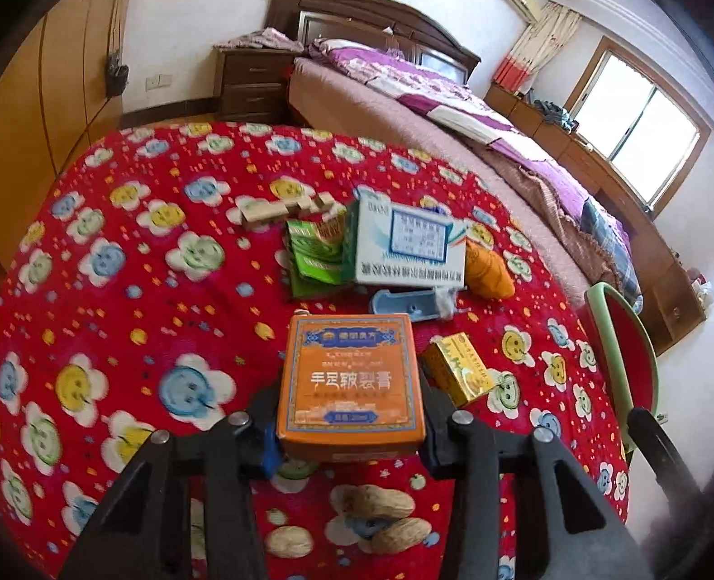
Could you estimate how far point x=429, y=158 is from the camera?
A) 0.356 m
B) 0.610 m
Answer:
A
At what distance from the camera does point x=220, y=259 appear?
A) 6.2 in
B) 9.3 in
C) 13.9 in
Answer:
A
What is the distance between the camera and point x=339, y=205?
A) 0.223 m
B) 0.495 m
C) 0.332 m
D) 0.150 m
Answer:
A
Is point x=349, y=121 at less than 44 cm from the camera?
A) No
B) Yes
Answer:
A
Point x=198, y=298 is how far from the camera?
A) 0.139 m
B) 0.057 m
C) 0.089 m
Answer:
A
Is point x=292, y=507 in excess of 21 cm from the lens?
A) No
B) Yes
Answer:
A
